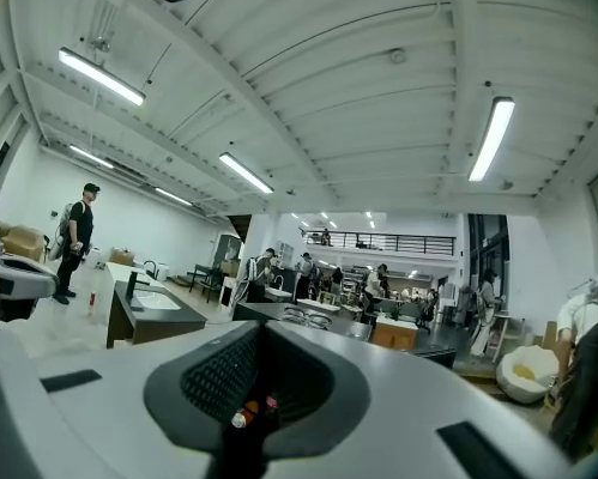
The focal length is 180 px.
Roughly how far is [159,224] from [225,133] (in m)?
3.955

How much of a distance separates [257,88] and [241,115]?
18.74 inches

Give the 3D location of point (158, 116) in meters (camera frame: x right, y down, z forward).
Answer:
(-1.970, -1.817, 1.806)

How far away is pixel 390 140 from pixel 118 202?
6.283 meters

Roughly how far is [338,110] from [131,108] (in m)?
2.879

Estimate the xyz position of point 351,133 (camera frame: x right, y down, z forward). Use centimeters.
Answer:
(67.1, -126.2, 199.3)

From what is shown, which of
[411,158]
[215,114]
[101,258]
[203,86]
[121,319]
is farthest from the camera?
[101,258]

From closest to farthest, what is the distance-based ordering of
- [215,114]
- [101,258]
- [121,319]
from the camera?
1. [121,319]
2. [215,114]
3. [101,258]

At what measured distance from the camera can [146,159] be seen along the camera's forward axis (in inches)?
116.55

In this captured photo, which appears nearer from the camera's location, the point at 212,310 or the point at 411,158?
the point at 411,158

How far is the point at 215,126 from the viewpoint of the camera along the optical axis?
81.13 inches

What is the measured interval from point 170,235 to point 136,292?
450.0 cm

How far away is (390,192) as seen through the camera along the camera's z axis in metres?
3.106

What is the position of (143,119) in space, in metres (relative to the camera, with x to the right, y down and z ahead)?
(-2.315, -1.882, 1.800)

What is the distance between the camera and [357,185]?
3.103m

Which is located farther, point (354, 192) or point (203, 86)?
point (354, 192)

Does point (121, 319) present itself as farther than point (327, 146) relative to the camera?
No

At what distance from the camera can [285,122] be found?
1948 mm

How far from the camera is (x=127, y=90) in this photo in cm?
97.9

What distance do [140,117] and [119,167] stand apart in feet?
7.875

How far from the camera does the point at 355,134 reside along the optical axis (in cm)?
199.9

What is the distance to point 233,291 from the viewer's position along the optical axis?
3.615 metres

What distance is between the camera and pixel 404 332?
2.333m
